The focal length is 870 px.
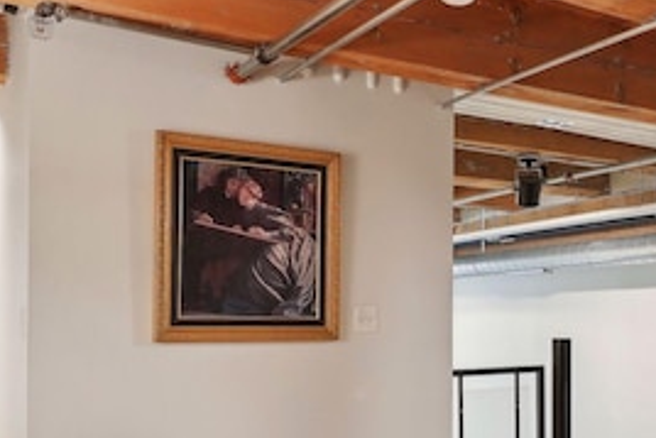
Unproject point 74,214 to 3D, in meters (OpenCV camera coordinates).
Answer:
(-0.90, 0.00, 3.49)

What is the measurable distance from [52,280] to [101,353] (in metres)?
0.31

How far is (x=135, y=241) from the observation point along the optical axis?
3568 millimetres

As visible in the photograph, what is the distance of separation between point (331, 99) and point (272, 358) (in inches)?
45.3

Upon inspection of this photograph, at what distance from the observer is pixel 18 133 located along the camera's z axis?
362 centimetres

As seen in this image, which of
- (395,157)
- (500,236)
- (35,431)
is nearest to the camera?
(35,431)

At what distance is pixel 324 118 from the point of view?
393cm

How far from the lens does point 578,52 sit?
3.13 metres

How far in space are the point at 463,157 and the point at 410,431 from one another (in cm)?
269

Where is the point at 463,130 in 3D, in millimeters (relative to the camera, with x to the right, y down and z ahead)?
(793, -507, 5104)

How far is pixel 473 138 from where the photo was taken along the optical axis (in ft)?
16.6

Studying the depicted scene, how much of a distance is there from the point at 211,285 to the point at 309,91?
3.08 ft

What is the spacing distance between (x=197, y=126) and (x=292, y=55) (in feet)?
1.55

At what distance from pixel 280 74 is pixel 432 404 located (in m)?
1.59

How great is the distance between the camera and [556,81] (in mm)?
3733

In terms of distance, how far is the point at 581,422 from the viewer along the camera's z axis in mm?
7255

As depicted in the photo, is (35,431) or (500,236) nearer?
(35,431)

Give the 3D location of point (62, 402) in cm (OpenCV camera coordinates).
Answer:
(-95, 68, 339)

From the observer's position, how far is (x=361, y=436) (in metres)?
3.81

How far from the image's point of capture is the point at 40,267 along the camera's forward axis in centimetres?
342

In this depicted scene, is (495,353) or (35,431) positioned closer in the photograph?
(35,431)

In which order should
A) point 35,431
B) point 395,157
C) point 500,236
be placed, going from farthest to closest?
point 500,236, point 395,157, point 35,431

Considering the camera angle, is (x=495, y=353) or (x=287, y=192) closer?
(x=287, y=192)
